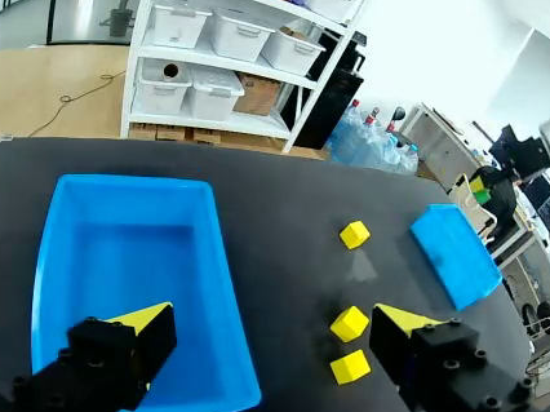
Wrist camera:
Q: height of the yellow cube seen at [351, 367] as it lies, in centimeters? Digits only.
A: 3.1
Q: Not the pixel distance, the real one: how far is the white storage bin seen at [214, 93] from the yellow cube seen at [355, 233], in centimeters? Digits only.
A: 129.4
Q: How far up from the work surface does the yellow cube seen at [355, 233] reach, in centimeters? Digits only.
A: 3.0
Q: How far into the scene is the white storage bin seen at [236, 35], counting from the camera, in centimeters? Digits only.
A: 118.7
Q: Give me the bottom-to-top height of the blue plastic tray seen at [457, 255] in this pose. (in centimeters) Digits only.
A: 7.7
